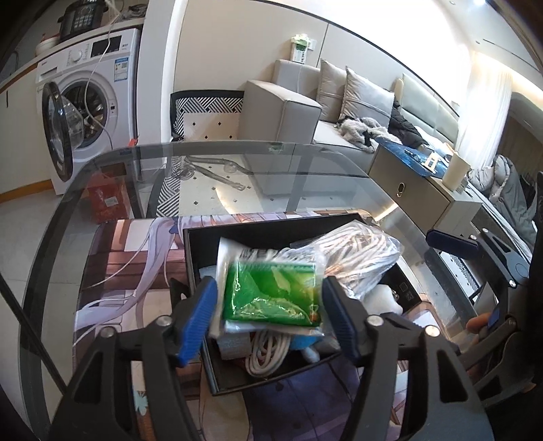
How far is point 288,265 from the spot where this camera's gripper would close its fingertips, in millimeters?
15

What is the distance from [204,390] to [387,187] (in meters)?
0.901

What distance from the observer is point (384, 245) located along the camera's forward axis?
15.8 cm

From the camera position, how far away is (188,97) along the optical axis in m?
1.169

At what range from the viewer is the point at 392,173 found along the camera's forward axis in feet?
2.403

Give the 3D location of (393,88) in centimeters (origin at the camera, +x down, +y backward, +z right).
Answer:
(-136.2, -146.3, 122.4)

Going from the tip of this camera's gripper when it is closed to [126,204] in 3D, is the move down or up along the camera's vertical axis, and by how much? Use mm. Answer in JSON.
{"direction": "up", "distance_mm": 66}

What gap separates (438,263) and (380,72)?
1.934 m

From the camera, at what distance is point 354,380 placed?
0.479 feet

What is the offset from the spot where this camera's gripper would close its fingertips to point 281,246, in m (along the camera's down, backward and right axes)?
(-0.014, -0.071, 0.011)

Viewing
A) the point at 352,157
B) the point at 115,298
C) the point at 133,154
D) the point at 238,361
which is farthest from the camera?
the point at 352,157

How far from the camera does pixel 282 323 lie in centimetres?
10.8

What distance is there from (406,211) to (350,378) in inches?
29.64

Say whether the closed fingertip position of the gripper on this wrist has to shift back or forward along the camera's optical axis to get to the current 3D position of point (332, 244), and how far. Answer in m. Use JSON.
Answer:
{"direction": "forward", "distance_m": 0.031}

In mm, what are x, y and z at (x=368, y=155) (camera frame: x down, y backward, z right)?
(-386, -1020, 543)

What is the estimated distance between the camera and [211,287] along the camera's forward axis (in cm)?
10.2

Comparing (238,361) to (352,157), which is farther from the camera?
(352,157)

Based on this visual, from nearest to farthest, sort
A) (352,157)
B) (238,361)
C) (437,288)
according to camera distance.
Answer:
(238,361)
(437,288)
(352,157)

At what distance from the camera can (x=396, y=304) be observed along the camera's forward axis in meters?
0.135

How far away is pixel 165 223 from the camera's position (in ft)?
0.801

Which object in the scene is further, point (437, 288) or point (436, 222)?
point (436, 222)

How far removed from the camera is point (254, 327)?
0.356 ft

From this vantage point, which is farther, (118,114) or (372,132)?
(372,132)

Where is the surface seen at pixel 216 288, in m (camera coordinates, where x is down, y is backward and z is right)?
(0.034, -0.109, -0.029)

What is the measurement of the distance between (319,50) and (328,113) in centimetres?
57.3

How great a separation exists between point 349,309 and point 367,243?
0.094 meters

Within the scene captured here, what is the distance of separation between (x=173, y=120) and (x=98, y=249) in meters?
1.368
